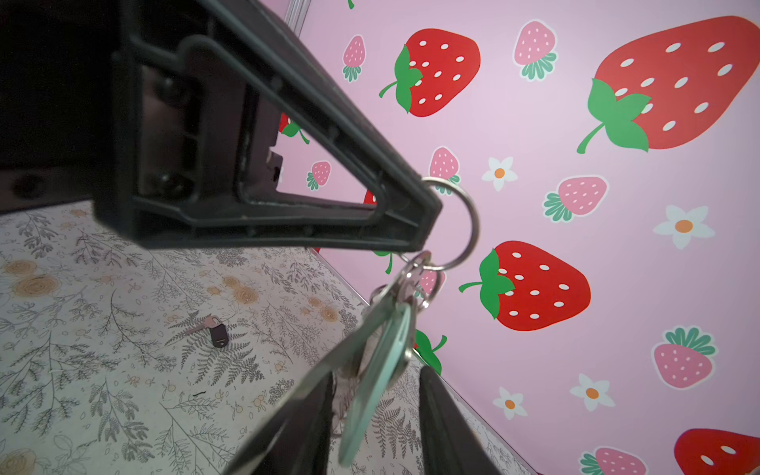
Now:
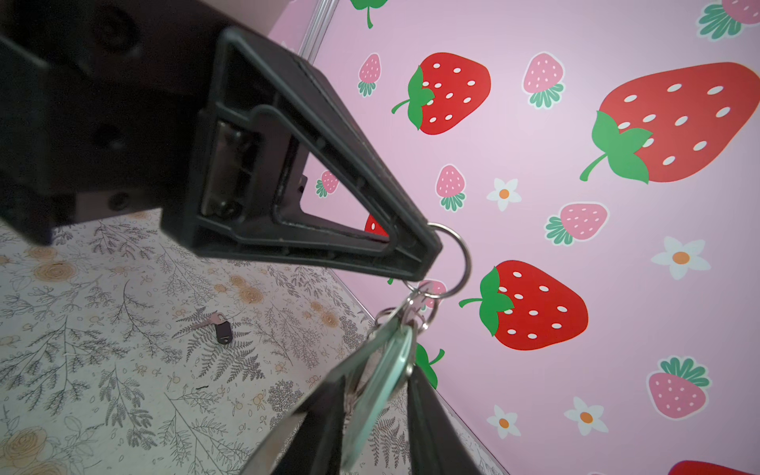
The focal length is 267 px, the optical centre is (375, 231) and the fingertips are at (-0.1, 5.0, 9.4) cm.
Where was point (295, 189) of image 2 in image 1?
[264, 165]
